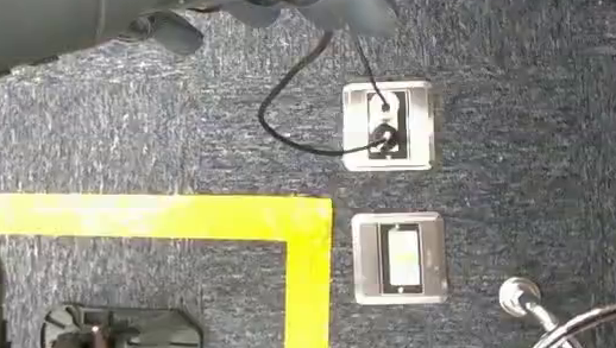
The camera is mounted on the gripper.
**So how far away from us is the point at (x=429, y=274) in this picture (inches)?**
about 27.1 in

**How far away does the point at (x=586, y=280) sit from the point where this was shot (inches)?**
about 26.4 in

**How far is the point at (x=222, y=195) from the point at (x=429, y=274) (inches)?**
about 11.8 in

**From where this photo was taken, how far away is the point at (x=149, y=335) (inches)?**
about 27.8 in

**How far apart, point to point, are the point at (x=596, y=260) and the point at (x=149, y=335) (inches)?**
about 23.7 in

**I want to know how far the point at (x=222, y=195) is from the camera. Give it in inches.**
about 28.2 in

